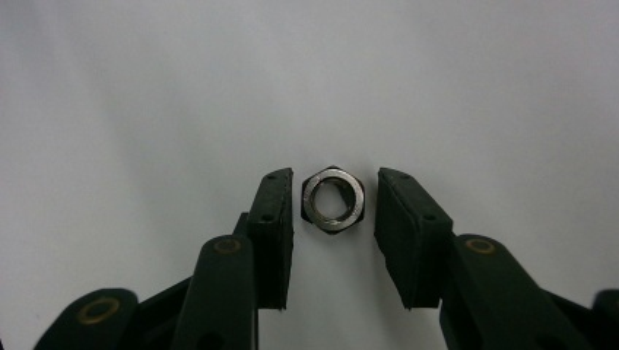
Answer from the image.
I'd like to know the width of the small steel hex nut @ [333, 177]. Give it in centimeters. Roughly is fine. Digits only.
2

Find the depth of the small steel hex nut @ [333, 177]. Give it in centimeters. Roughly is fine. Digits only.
11

